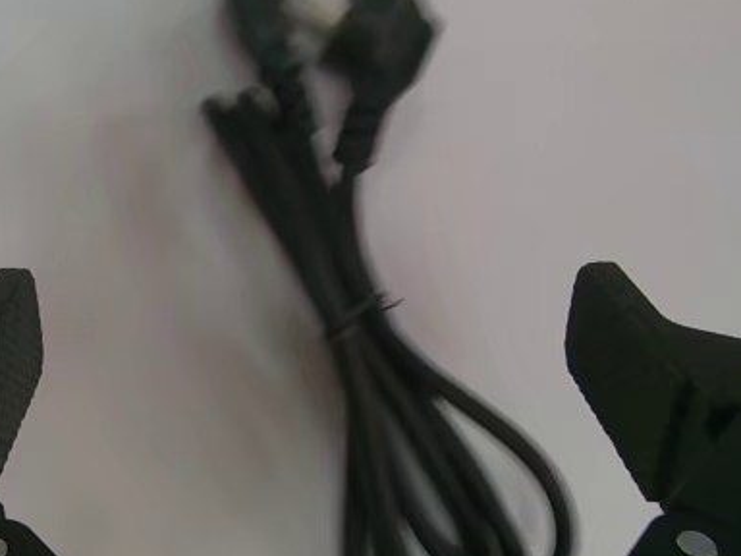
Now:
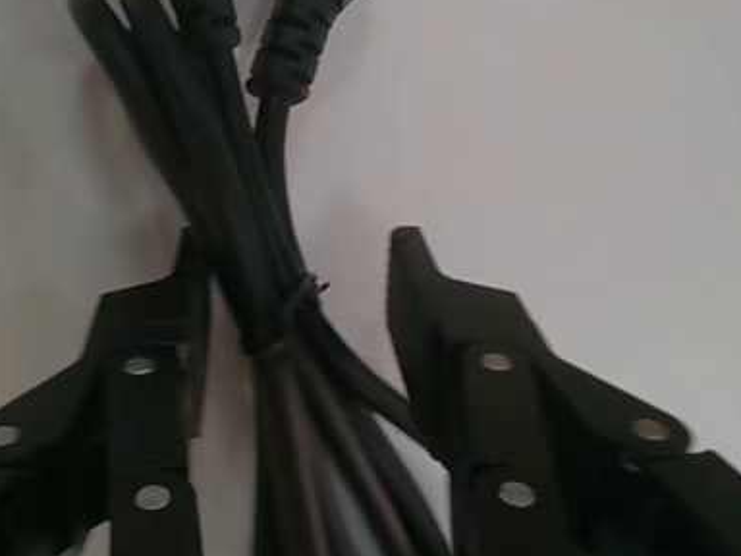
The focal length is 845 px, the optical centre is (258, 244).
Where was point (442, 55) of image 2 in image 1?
[503, 137]
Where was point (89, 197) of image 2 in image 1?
[260, 253]
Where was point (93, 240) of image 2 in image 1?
[265, 283]
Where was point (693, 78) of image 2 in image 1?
[704, 140]
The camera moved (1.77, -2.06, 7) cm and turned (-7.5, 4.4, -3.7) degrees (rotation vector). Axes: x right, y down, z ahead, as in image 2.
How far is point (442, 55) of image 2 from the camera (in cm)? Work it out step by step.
In image 1: (503, 137)
Lens distortion: small
Without the rotation = (503, 137) rotated by (7.5, -4.4, 3.7) degrees = (449, 40)
Disparity in y = 40 - 55 = -15 px
Pixels from centre = 40 - 244 = -204 px
Depth = (focal length · move down - pixels from centre · move ahead) / disparity = (845 · (-2.06) - (-204) · 7) / (-15) = (-1740.7 - (-1428)) / (-15) = -312.7 / (-15) = 20.8 cm
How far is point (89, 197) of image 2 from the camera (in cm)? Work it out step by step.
In image 1: (260, 253)
Lens distortion: small
Without the rotation = (260, 253) rotated by (7.5, -4.4, 3.7) degrees = (198, 140)
Disparity in x = 198 - 89 = 109 px
Pixels from centre = 198 - 258 = -60 px
Depth = (focal length · move right - pixels from centre · move ahead) / disparity = (845 · 1.77 - (-60) · 7) / 109 = (1495.65 - (-420)) / 109 = 1915.65 / 109 = 17.6 cm
